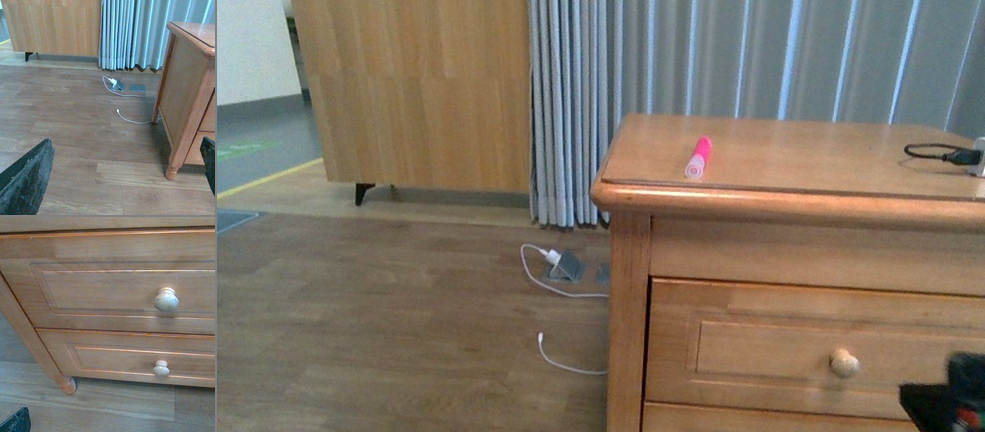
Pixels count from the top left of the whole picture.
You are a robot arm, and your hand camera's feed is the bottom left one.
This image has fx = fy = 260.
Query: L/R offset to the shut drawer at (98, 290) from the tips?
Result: Looks like 2.3 cm to the left.
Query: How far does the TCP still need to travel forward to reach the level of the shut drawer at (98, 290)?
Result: 21.7 cm forward.
